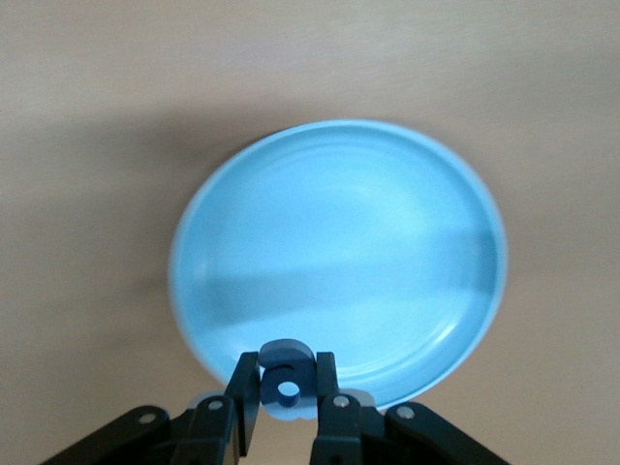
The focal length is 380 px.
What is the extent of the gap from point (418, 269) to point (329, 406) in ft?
0.474

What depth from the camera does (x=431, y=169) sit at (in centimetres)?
21.2

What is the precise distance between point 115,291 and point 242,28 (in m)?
0.178

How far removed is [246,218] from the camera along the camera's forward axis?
0.224 metres

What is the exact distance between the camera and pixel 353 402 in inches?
4.57

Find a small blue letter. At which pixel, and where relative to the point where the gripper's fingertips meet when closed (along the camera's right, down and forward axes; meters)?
(288,387), offset (0.002, 0.000, -0.019)

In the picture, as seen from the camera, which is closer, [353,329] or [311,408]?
[311,408]

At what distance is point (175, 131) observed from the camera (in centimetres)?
21.0

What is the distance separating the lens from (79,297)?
0.801ft

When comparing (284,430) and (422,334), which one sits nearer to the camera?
(422,334)

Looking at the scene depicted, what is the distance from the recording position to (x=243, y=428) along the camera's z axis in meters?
0.125

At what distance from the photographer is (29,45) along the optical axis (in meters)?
0.192

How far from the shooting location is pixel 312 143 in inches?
8.05

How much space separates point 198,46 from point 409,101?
0.118 metres

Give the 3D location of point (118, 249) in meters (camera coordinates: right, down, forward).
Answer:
(-0.121, 0.010, 0.233)

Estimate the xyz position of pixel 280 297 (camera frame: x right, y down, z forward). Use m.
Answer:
(-0.021, 0.041, 0.244)

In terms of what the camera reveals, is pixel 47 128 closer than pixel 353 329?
Yes

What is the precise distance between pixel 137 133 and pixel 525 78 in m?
0.221
